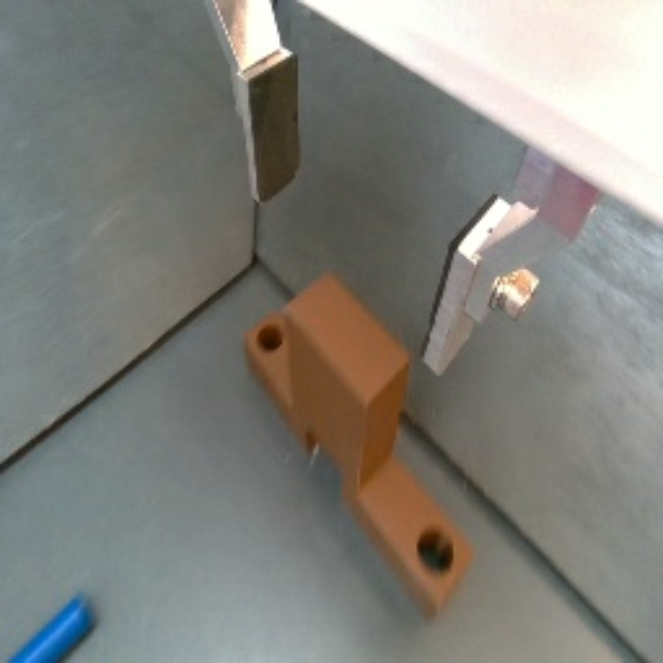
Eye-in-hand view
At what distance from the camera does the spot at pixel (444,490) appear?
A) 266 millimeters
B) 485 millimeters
A) 266 millimeters
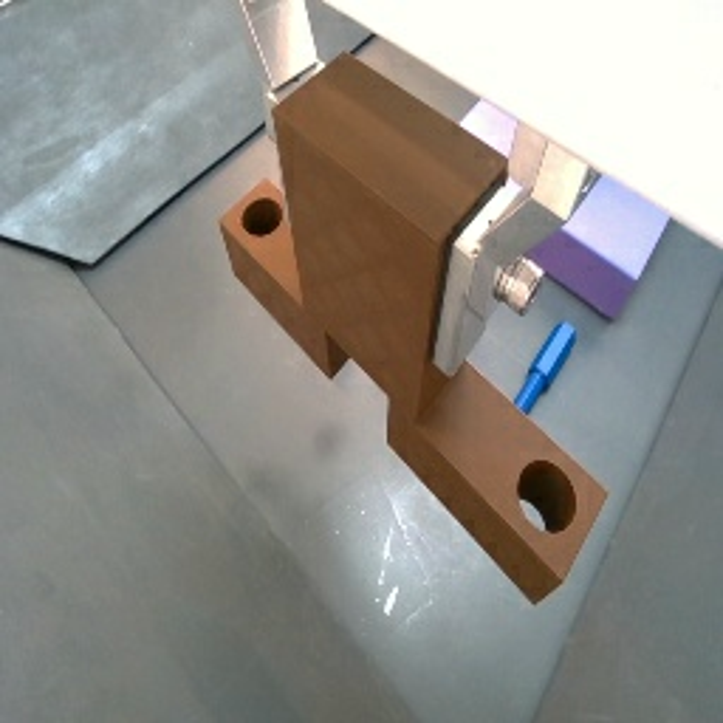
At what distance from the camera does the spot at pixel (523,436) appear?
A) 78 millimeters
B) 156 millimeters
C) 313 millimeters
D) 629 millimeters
B) 156 millimeters
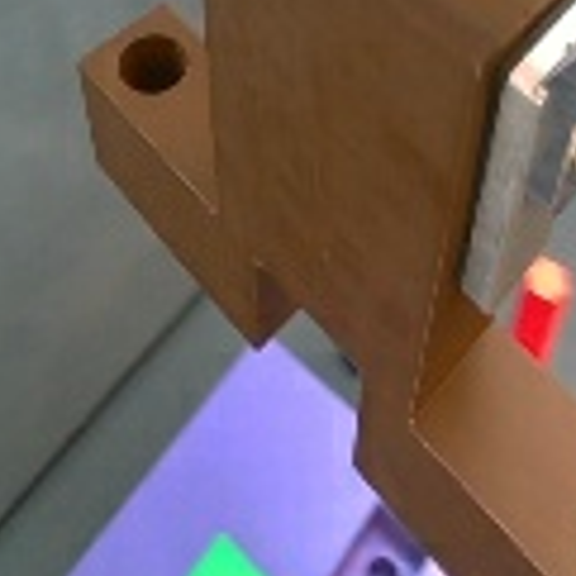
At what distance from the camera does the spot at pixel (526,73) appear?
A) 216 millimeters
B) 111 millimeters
B) 111 millimeters
